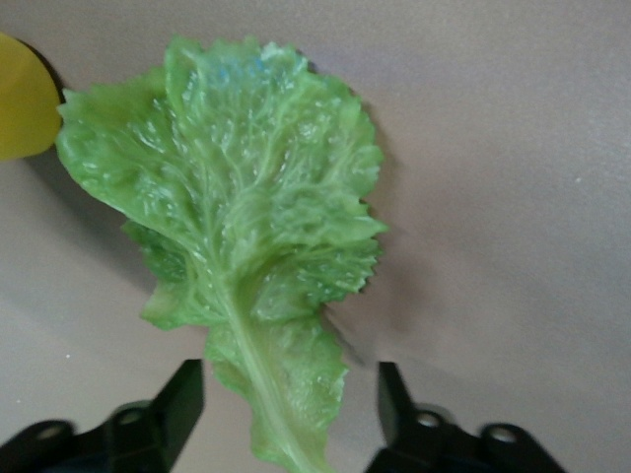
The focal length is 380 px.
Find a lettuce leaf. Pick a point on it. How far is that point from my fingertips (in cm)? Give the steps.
Where the fingertips would meet: pixel (292, 376), depth ≈ 16.4 cm
Lettuce leaf: pixel (251, 247), depth ≈ 12.9 cm
Ahead = object depth − fingertip depth = 12.9 − 16.4 = -3.5 cm
Right of the fingertips ≈ -1.2 cm
Down from the fingertips ≈ -5.6 cm
Distance = √(ahead² + right² + down²) = √((-3.5)² + (-1.2)² + (-5.6)²) = 6.7 cm
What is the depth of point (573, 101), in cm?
10.6
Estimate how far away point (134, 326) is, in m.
0.20
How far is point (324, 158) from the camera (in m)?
0.12
